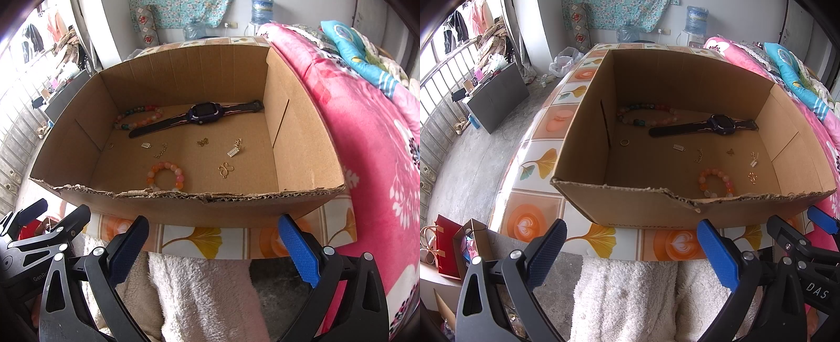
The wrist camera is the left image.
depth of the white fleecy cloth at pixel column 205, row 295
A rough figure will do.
Approx. 14 cm.

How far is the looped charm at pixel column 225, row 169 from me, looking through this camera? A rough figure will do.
Approx. 20 cm.

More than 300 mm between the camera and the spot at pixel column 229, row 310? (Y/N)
N.

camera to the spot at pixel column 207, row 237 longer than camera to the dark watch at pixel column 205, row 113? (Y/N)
N.

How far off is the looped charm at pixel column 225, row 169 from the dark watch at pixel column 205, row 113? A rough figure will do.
Approx. 9 cm.

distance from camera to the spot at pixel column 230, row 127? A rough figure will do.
Approx. 24 cm.

